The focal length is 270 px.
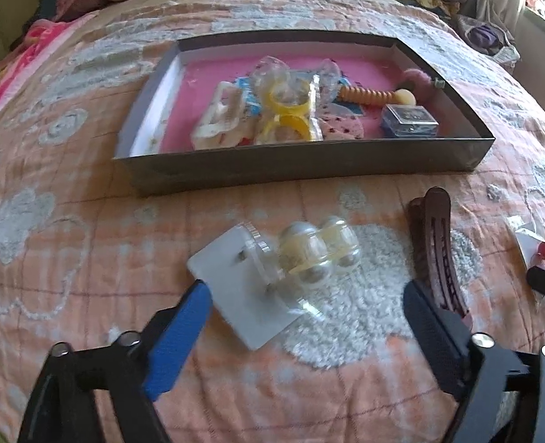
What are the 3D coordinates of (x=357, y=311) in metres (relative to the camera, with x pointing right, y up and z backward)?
(0.049, -0.054, -0.149)

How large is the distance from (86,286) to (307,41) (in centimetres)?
35.5

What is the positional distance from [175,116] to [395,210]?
0.21 m

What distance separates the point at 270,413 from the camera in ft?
0.39

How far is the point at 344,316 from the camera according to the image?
148 millimetres

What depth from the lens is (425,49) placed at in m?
0.37

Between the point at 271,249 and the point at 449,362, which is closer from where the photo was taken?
the point at 449,362

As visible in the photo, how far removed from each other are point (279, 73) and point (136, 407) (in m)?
0.23

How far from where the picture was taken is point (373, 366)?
0.13 m

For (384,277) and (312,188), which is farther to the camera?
(312,188)

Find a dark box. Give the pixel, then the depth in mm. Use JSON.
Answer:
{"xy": [305, 161], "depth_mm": 174}

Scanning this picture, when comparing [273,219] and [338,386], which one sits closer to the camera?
[338,386]

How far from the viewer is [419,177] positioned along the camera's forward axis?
198mm

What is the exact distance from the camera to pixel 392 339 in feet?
0.46

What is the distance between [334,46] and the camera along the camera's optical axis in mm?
300

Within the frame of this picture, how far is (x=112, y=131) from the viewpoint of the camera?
0.756 feet

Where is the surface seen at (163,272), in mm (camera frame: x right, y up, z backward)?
(-68, -31, -158)

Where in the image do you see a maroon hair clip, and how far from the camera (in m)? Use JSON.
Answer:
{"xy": [435, 241], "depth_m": 0.164}

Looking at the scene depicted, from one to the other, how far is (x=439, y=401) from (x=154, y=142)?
289mm
